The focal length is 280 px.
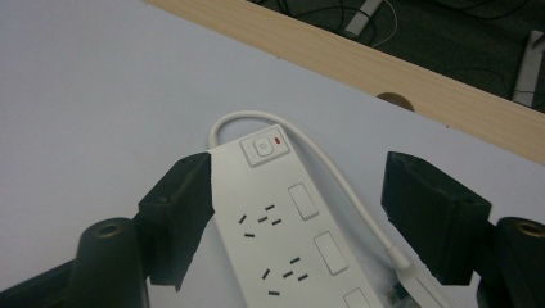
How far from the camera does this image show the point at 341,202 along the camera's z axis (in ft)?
0.820

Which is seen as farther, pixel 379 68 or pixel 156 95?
pixel 379 68

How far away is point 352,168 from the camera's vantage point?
26.6 centimetres

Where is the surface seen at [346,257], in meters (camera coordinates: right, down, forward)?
(0.055, 0.077, 0.205)

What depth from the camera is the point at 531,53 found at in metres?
1.260

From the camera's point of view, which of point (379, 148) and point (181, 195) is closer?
point (181, 195)

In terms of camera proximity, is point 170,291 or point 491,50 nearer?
point 170,291

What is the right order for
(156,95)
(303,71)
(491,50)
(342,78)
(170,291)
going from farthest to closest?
(491,50), (342,78), (303,71), (156,95), (170,291)

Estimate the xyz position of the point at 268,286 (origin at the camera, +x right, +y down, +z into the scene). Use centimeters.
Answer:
(-0.3, 9.4, 19.5)

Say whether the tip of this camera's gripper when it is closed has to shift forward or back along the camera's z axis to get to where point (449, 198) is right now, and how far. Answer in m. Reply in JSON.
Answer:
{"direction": "back", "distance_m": 0.043}

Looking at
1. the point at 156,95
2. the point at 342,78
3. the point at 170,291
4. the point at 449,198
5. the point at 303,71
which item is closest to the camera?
the point at 449,198

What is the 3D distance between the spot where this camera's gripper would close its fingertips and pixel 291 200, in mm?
116

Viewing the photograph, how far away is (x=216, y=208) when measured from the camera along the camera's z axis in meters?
0.220

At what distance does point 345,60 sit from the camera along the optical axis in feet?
1.178

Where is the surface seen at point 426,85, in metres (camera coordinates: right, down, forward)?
(0.193, -0.086, 0.348)

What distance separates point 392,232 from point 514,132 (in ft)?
0.693

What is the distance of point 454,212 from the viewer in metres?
0.068

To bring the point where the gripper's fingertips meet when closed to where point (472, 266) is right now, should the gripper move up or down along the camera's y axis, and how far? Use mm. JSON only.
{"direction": "down", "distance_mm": 22}

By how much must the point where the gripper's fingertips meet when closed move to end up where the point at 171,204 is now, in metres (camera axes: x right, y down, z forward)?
(-0.033, 0.006, -0.045)

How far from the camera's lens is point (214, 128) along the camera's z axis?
0.272 metres

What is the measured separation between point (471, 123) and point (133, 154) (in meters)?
0.370

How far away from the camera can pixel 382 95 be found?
1.107 feet

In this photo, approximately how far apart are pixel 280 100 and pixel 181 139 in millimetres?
110

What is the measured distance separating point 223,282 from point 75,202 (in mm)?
149

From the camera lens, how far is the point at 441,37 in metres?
1.313

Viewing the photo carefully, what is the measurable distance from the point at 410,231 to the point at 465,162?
23.9 centimetres

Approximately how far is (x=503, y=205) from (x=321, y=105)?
0.191 meters
